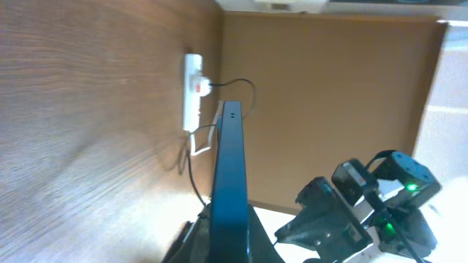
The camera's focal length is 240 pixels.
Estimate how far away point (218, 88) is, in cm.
98.3
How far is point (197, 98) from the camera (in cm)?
64.8
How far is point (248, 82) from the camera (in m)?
0.981
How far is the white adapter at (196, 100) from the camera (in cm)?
65.9
